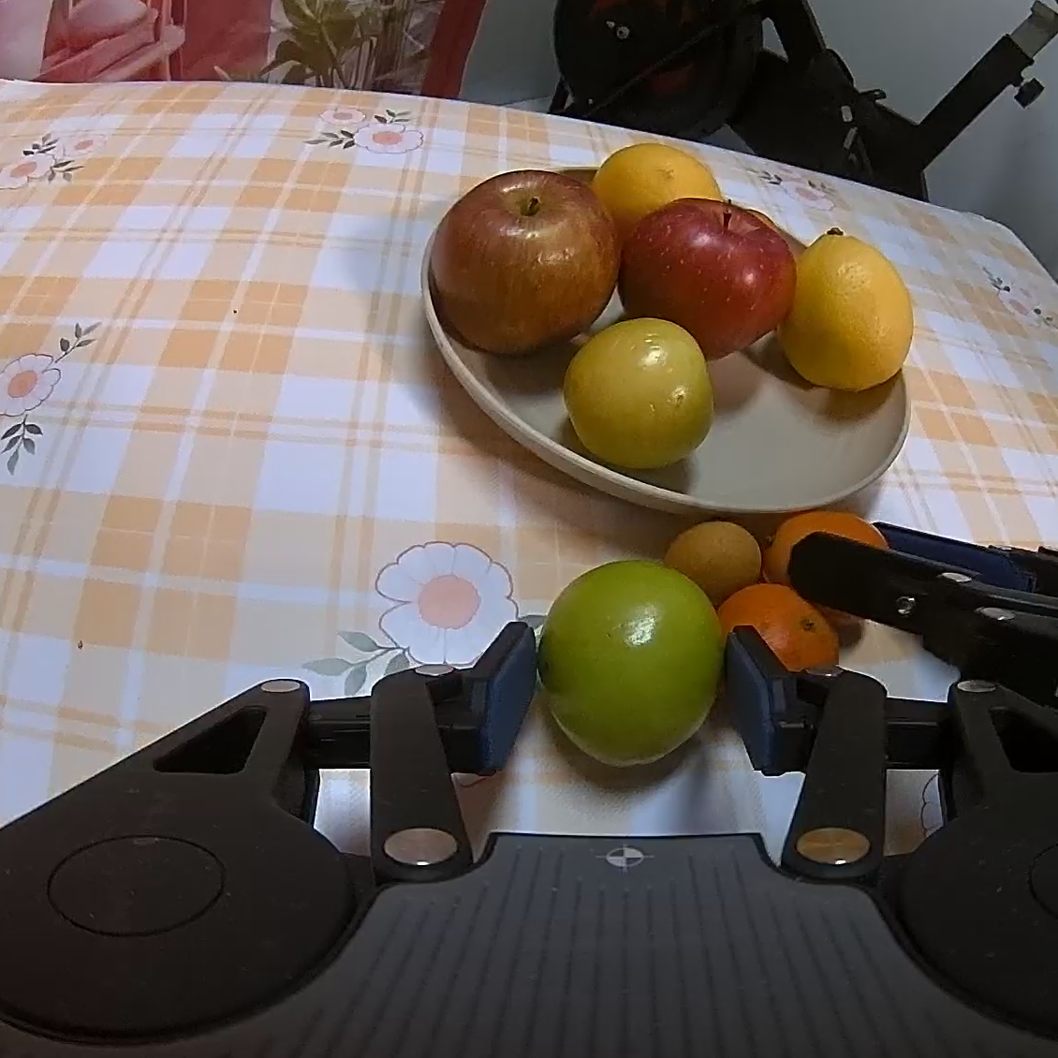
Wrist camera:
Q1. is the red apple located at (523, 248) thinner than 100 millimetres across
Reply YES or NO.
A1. YES.

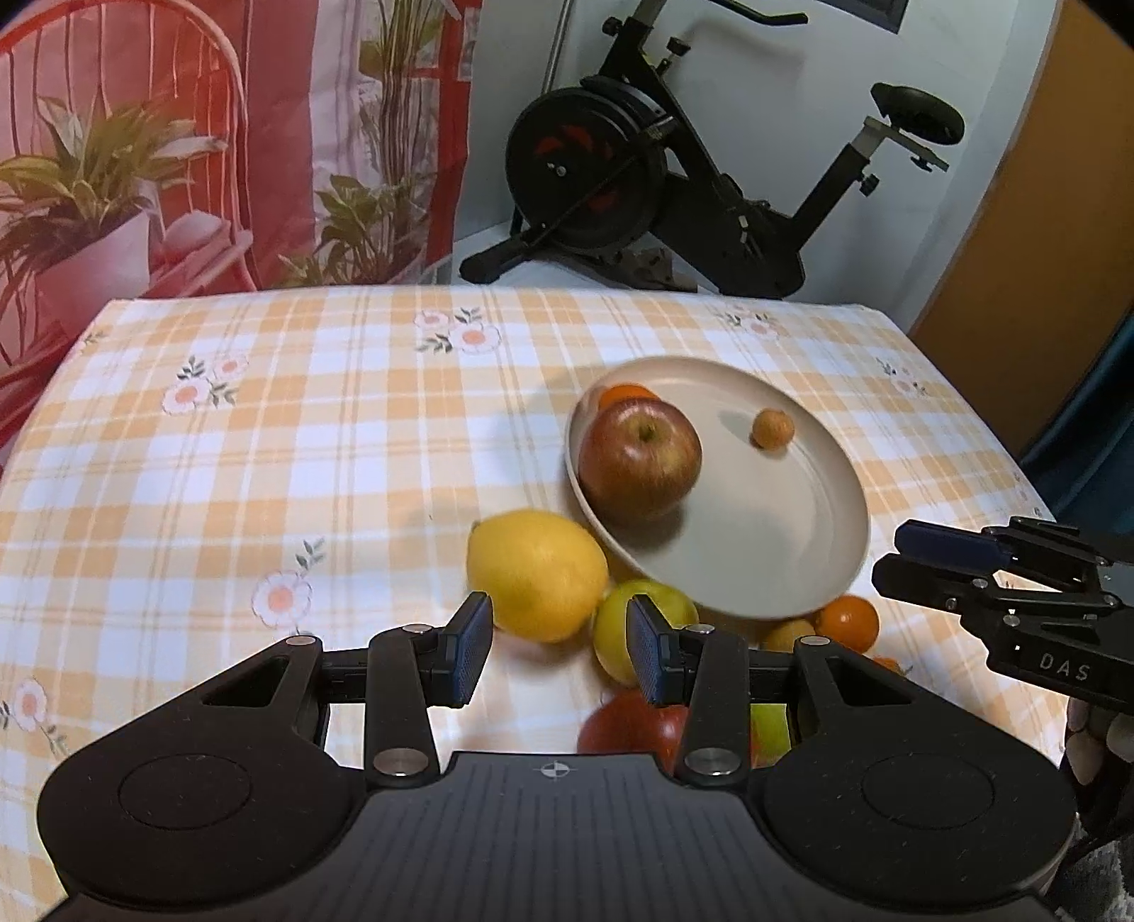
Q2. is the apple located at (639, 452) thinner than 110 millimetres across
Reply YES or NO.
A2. YES.

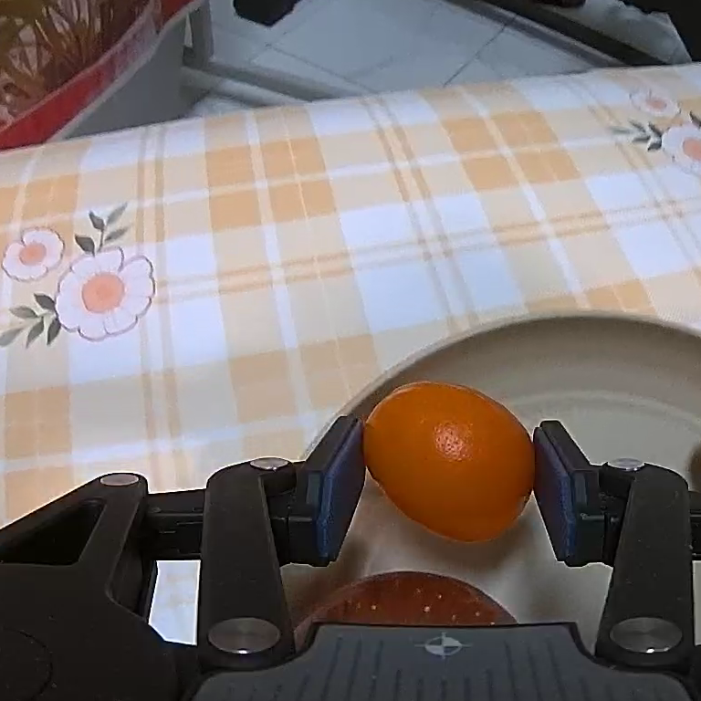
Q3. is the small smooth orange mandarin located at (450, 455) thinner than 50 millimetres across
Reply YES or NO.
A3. YES.

